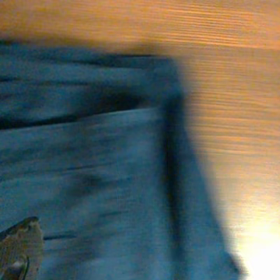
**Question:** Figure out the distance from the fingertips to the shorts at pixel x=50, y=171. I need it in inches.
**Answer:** 6.4 inches.

